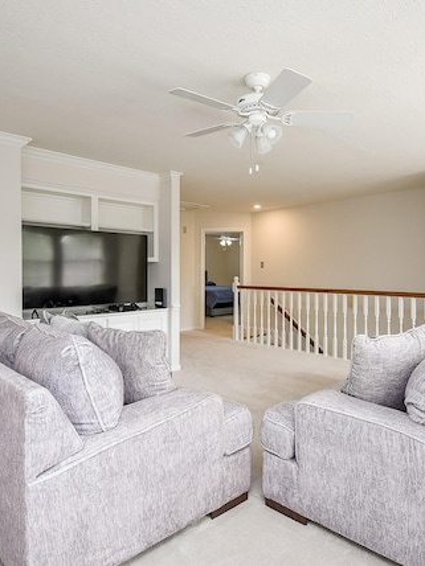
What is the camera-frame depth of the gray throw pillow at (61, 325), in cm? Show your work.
Edges: (39, 314), (87, 328)
Real size across the view ≈ 27.5 cm
Apparent size = √((87 - 39)² + (328 - 314)²) = 50 px
Focal length ≈ 400 px
Depth = focal length · real size / apparent size = 400 · 27.5 / 50 = 220.0 cm
